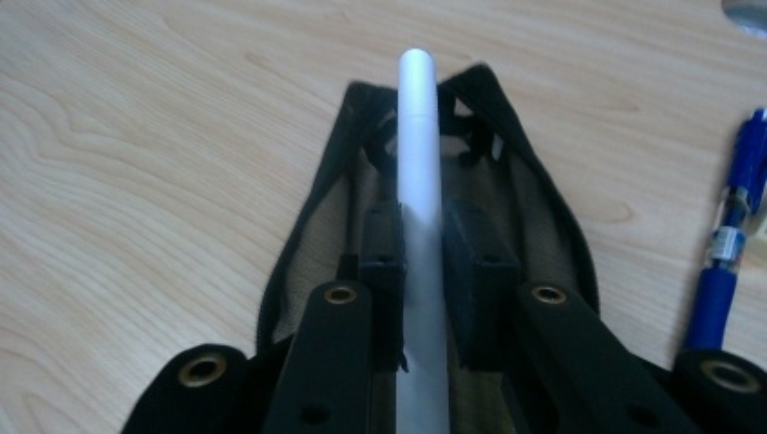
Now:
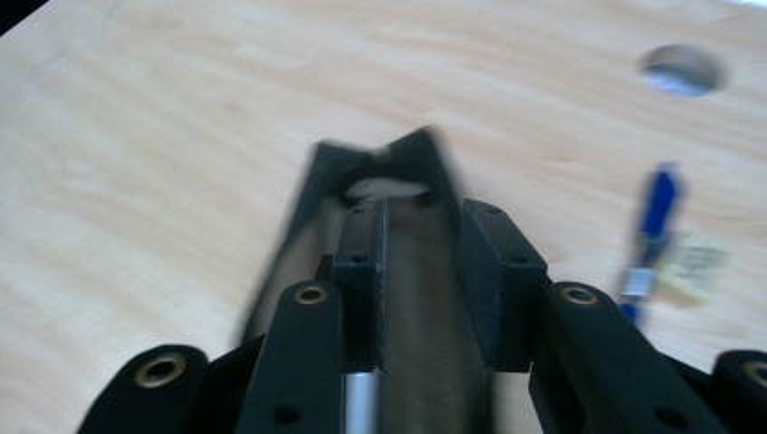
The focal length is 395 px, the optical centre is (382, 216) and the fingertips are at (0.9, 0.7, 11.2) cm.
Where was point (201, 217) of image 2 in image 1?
[219, 173]
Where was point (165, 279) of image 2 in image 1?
[180, 238]
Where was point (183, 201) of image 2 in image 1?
[199, 156]
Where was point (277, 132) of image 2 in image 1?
[302, 83]
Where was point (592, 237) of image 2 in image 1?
[664, 194]
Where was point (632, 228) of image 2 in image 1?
[712, 184]
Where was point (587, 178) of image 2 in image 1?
[656, 128]
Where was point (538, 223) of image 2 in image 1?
[600, 178]
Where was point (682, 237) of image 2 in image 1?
out of view
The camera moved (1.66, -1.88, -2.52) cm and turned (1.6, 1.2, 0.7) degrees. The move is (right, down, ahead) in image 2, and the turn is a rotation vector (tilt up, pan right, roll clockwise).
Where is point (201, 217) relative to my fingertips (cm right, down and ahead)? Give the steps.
Match in image 1: (219, 173)
Lens distortion: small
With the camera's turn undone = (219, 173) rotated by (-1.6, -1.2, -0.7) degrees = (209, 186)
Disparity in y = 186 - 217 = -31 px
Pixels from centre = 186 - 216 = -30 px
Depth = (focal length × move down - pixels from centre × move ahead) / disparity = (395 × (-1.88) - (-30) × (-2.52)) / (-31) = (-742.6 - 75.6) / (-31) = -818.2 / (-31) = 26.4 cm
Right of the camera = (x - centre x) × depth / focal length = (201 - 382) × 26.4 / 395 = -12.1 cm
Down from the camera = (y - centre y) × depth / focal length = (217 - 216) × 26.4 / 395 = 0.1 cm
From the fingertips = (right, down, depth) - fingertips = (-12.1, 0.1, 26.4) - (0.9, 0.7, 11.2) = (-13.0, -0.6, 15.2) cm
Would closing now pinch that exact spot? no
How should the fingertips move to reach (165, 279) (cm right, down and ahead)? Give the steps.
Match in image 1: (180, 238)
Lens distortion: small
With the camera's turn undone = (180, 238) rotated by (-1.6, -1.2, -0.7) degrees = (169, 252)
Disparity in y = 252 - 279 = -27 px
Pixels from centre = 252 - 216 = 36 px
Depth = (focal length × move down - pixels from centre × move ahead) / disparity = (395 × (-1.88) - 36 × (-2.52)) / (-27) = (-742.6 - (-90.72)) / (-27) = -651.88 / (-27) = 24.1 cm
Right of the camera ≈ -13.4 cm
Down from the camera ≈ 3.9 cm
From the fingertips = (right, down, depth) - fingertips = (-13.4, 3.9, 24.1) - (0.9, 0.7, 11.2) = (-14.3, 3.2, 12.9) cm
Would closing now pinch that exact spot? no
